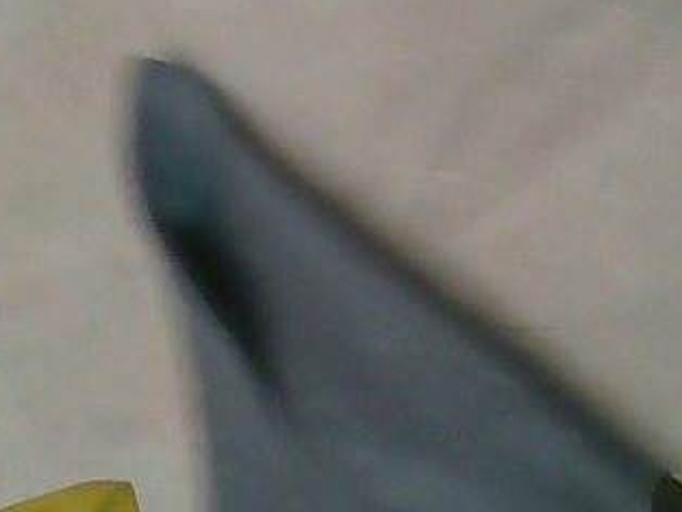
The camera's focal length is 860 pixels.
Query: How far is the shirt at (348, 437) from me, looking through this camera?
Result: Around 20.4 cm.
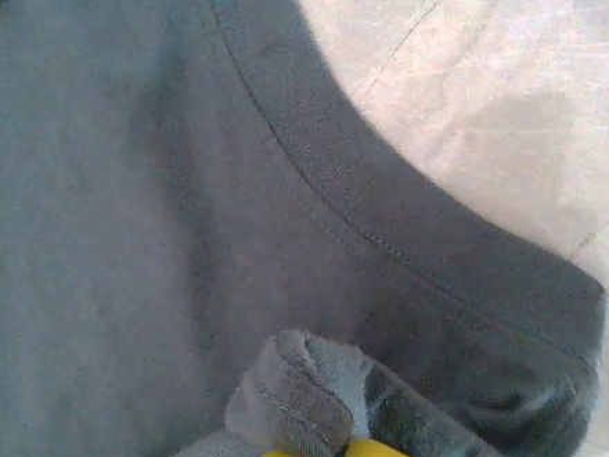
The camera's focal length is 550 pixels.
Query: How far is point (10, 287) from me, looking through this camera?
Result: Around 21.9 cm.
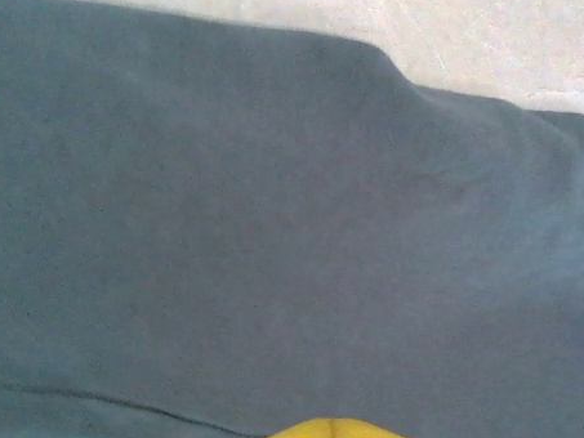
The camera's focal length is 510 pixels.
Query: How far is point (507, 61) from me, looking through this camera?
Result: Around 17.0 cm.
